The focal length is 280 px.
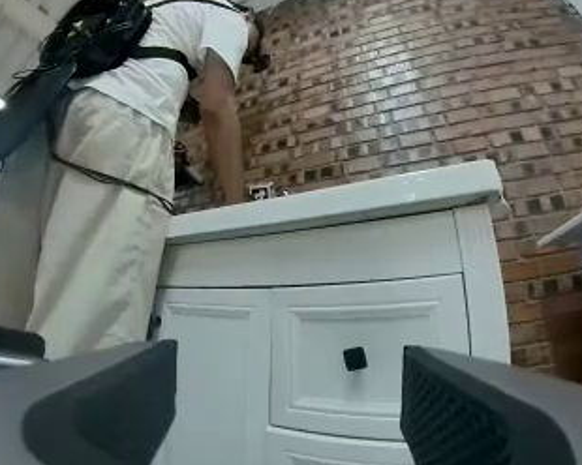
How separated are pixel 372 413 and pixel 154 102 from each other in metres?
0.67

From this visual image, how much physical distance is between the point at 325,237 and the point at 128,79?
19.48 inches

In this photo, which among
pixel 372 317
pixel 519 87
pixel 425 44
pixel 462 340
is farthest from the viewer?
pixel 425 44

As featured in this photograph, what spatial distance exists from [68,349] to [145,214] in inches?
10.72

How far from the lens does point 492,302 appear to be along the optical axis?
1.063ft

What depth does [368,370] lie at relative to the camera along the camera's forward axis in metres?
0.38

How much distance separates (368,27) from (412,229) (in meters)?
1.22

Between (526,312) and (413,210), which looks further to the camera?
(526,312)

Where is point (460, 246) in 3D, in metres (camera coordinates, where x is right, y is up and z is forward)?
(0.234, -0.022, 0.360)

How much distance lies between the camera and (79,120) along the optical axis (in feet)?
1.41

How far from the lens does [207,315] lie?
20.45 inches

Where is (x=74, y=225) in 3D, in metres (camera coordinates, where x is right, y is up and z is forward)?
(-0.379, 0.006, 0.422)

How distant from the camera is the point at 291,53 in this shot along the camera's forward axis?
1.30 meters

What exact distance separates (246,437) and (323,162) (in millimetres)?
901

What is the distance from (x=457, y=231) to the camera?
0.37 metres

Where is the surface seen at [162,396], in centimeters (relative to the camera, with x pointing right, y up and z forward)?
(-3.9, -5.1, 7.7)

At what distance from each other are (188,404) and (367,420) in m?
0.33

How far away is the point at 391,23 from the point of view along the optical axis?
1.07 m

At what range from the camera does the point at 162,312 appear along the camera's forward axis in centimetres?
57.2

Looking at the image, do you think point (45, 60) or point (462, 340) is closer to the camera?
point (462, 340)

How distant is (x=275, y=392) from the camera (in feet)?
1.38

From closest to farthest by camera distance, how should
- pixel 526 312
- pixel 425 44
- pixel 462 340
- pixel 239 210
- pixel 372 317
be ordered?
1. pixel 462 340
2. pixel 372 317
3. pixel 239 210
4. pixel 526 312
5. pixel 425 44
